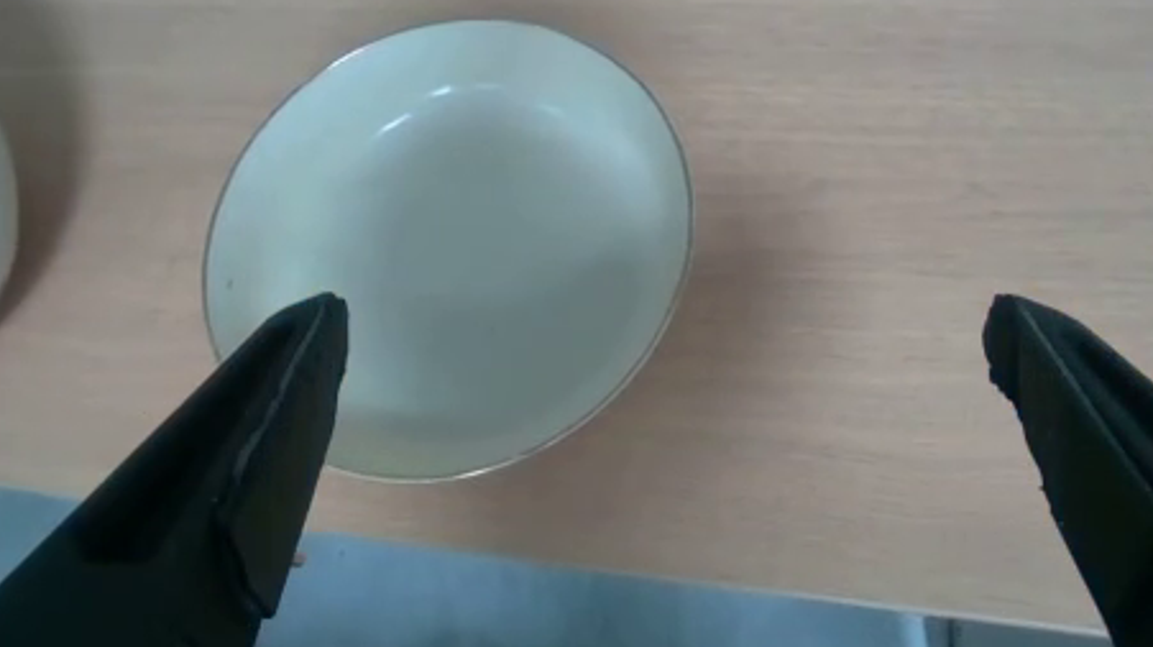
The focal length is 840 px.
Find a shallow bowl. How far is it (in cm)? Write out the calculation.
Location: (446, 249)
Edge pixels: (291, 92), (615, 394)
Apparent span = √((615 - 291)² + (394 - 92)²) = 443 px
Physical span ≈ 12.4 cm
Distance = focal length · physical span / apparent span = 840 · 12.4 / 443 = 23.5 cm
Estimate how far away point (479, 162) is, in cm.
24.6
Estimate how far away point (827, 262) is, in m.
0.22
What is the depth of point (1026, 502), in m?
0.20
